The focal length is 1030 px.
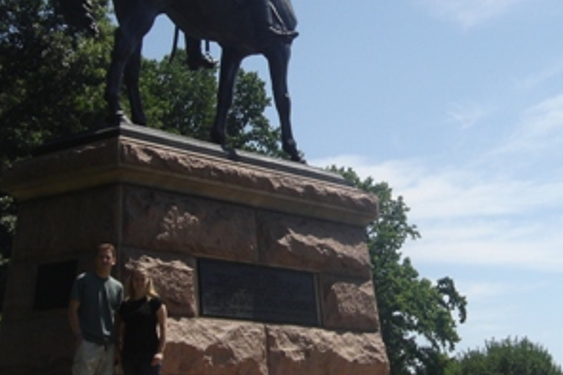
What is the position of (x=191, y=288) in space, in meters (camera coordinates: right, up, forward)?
(-0.74, -0.83, 8.55)

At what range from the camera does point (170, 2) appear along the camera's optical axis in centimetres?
988

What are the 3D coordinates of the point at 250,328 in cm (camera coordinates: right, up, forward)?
(-26, -120, 884)

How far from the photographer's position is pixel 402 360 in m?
33.8

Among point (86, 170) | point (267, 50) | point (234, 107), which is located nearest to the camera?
point (86, 170)

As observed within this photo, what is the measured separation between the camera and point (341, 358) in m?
9.56

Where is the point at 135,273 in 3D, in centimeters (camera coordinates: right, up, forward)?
(-105, -62, 758)

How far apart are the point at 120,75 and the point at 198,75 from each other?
2081 centimetres

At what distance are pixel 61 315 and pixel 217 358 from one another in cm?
129

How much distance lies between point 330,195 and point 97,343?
3.42 meters

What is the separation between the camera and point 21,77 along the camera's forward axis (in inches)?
965

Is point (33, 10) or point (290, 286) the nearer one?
point (290, 286)

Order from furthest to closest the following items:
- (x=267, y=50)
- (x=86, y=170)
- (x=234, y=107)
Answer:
(x=234, y=107), (x=267, y=50), (x=86, y=170)

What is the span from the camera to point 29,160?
355 inches

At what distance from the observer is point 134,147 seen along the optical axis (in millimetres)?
8407

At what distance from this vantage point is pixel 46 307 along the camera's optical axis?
852 cm

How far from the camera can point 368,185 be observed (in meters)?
37.6

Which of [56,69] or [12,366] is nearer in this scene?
[12,366]

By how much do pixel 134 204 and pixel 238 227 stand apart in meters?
1.14

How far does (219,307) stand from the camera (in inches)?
344

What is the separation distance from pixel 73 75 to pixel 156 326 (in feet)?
58.3

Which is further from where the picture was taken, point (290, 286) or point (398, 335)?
point (398, 335)

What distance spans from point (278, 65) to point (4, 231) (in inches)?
543
